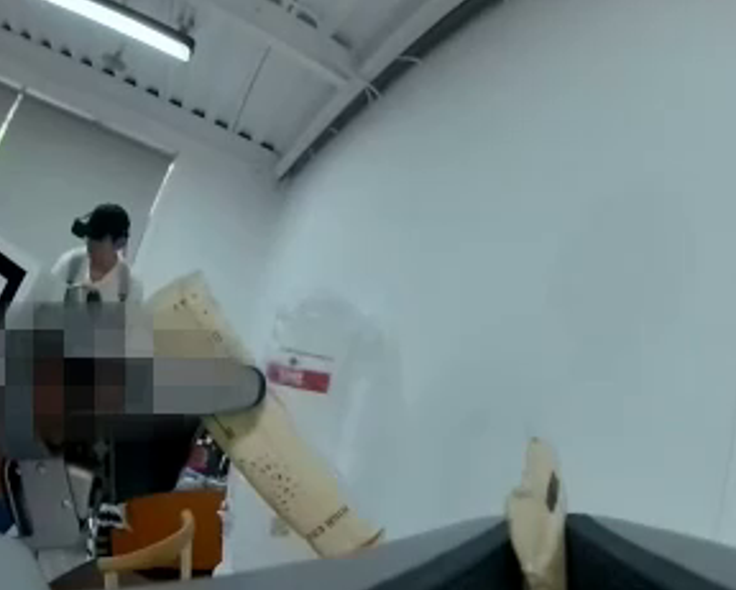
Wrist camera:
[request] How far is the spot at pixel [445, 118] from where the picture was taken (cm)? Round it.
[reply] roughly 136 cm
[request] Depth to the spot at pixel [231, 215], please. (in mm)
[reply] roughly 4129 mm
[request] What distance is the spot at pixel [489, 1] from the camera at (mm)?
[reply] roughly 1535 mm
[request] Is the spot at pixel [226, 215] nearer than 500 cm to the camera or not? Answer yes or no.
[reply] yes
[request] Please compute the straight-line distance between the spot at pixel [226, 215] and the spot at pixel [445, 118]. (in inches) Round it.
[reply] roughly 127 in
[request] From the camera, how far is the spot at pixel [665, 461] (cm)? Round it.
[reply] roughly 36 cm
